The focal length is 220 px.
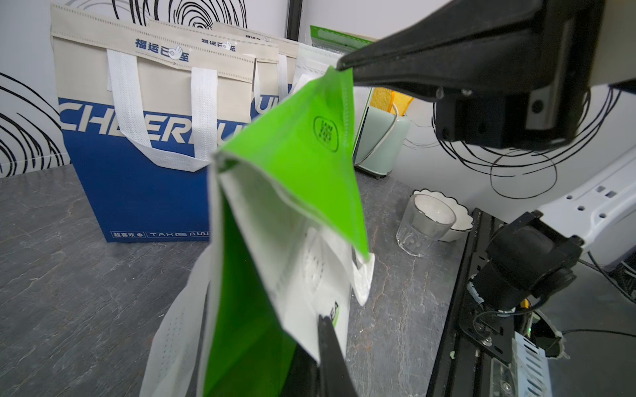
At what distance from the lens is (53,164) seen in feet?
1.51

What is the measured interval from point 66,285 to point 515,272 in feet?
1.92

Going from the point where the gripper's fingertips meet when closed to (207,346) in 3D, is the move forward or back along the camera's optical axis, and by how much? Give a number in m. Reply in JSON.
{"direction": "back", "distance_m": 0.020}

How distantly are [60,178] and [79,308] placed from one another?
29.9 cm

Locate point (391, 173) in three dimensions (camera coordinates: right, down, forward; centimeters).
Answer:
(24.4, -8.2, 72.1)

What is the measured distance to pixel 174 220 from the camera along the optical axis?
322 mm

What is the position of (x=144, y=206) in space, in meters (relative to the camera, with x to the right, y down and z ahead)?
(-0.232, 0.007, 0.300)

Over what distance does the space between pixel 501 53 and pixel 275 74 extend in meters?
0.38

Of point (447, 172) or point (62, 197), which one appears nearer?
point (62, 197)

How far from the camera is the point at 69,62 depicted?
0.23 metres

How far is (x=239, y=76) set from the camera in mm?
271

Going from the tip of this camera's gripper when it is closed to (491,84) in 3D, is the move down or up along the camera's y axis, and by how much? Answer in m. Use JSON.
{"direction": "up", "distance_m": 0.097}

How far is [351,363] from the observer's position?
271 mm

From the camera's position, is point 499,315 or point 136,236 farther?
point 499,315

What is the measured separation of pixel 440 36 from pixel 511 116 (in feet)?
0.21

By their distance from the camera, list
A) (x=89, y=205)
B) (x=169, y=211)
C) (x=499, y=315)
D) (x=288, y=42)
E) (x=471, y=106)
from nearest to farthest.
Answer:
(x=471, y=106) < (x=169, y=211) < (x=499, y=315) < (x=89, y=205) < (x=288, y=42)

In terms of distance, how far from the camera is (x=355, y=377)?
0.854 feet

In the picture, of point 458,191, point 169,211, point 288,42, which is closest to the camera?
point 169,211

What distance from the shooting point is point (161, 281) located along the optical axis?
302mm

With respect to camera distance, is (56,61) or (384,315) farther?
(384,315)

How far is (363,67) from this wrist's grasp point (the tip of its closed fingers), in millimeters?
112

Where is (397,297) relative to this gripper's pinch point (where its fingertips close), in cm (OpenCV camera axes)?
(13.0, 9.4, 25.8)

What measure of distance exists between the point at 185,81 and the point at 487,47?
0.29 meters

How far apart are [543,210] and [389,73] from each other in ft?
1.13

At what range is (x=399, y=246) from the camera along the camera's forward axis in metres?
0.44

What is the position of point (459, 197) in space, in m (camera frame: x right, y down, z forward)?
(0.411, -0.009, 0.633)

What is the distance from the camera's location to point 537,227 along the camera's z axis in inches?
11.77
